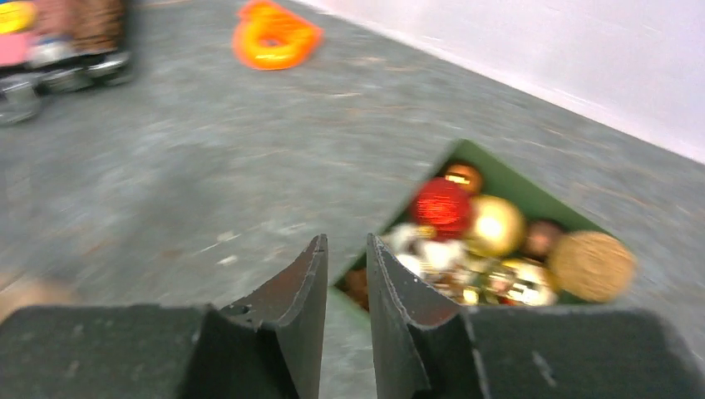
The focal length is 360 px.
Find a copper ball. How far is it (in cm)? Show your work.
Position in the image: (461, 174)
Edges: (449, 166), (482, 186)
Apparent span = sqrt((482 - 449)^2 + (186 - 166)^2) = 39 px
Actual span ≈ 3.9 cm
Depth = focal length * actual span / apparent span = 360 * 3.9 / 39 = 36.0 cm
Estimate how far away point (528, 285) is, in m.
0.30
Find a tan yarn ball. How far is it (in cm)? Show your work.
Position in the image: (591, 262)
Edges: (576, 296), (607, 234)
Apparent span = sqrt((607 - 576)^2 + (296 - 234)^2) = 69 px
Actual span ≈ 5.4 cm
Depth = focal length * actual span / apparent span = 360 * 5.4 / 69 = 28.2 cm
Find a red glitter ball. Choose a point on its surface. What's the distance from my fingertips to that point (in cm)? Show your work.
Where the fingertips would meet: at (347, 242), depth ≈ 14.9 cm
Red glitter ball: at (441, 211), depth ≈ 29.9 cm
Ahead = object depth - fingertip depth = 29.9 - 14.9 = 15.0 cm
Right of the fingertips ≈ 7.7 cm
Down from the fingertips ≈ -0.8 cm
Distance = sqrt(ahead^2 + right^2 + down^2) = sqrt(15.0^2 + 7.7^2 + (-0.8)^2) = 16.9 cm
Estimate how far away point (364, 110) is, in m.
0.43
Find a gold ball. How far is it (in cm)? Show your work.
Position in the image: (495, 234)
Edges: (493, 257), (500, 198)
Apparent span = sqrt((500 - 493)^2 + (257 - 198)^2) = 59 px
Actual span ≈ 5.3 cm
Depth = focal length * actual span / apparent span = 360 * 5.3 / 59 = 32.3 cm
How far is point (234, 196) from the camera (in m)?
0.37
